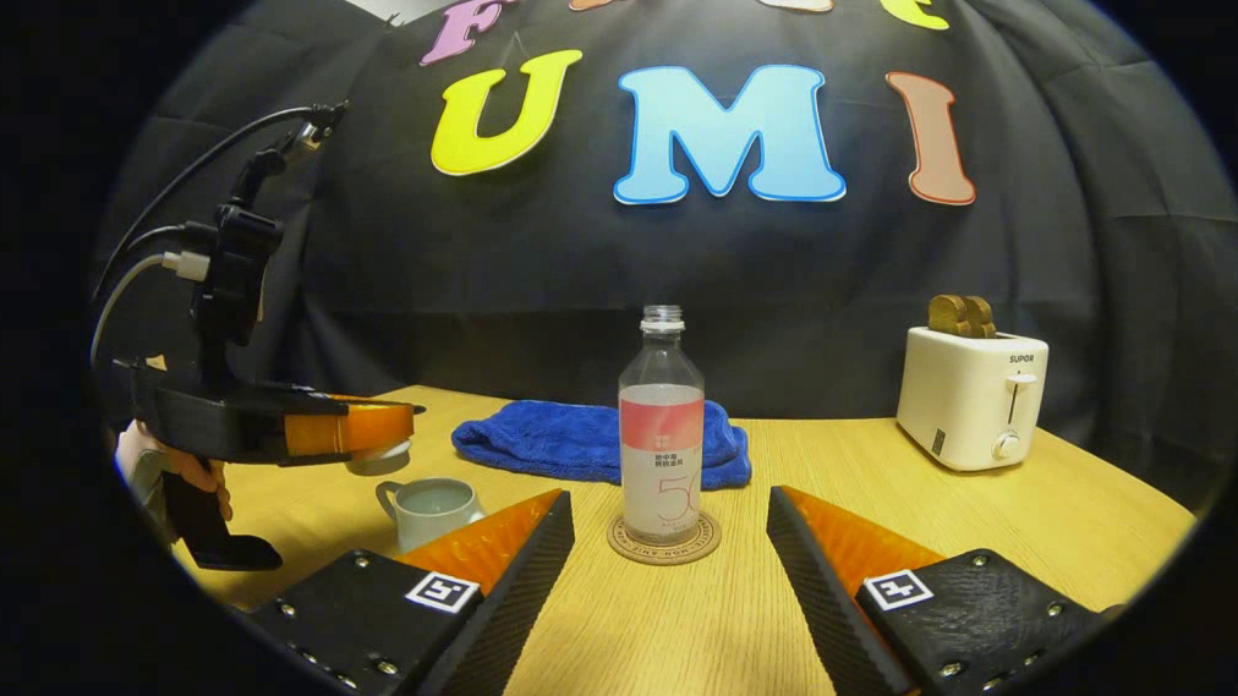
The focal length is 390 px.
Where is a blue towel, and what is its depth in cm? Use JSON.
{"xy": [538, 438], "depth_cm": 39.8}
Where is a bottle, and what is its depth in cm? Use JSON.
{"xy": [658, 383], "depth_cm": 23.0}
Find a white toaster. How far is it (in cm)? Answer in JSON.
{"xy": [968, 407], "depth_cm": 28.7}
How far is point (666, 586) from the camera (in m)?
0.200
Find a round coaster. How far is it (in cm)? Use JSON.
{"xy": [685, 551], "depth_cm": 23.5}
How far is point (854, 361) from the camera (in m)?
0.524
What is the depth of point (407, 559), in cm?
7.4
